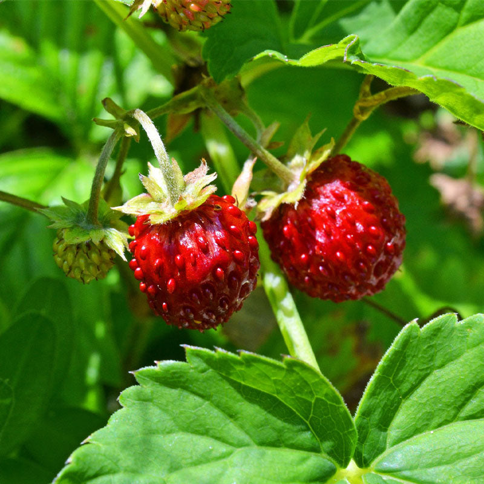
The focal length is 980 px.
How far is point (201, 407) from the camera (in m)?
0.09
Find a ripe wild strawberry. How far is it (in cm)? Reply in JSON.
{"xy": [192, 251], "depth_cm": 9.6}
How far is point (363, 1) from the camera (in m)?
0.12
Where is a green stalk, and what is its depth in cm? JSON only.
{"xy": [285, 308], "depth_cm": 10.8}
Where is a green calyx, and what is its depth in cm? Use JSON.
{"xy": [160, 193], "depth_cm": 9.7}
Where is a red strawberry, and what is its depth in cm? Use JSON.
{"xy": [339, 232], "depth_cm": 10.4}
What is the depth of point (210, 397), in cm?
9.4
